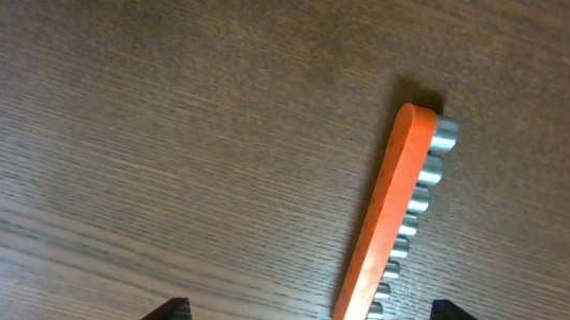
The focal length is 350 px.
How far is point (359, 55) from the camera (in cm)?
14.7
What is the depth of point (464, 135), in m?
0.157
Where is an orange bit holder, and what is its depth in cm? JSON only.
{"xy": [413, 127], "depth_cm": 13.8}
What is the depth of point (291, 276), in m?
0.180
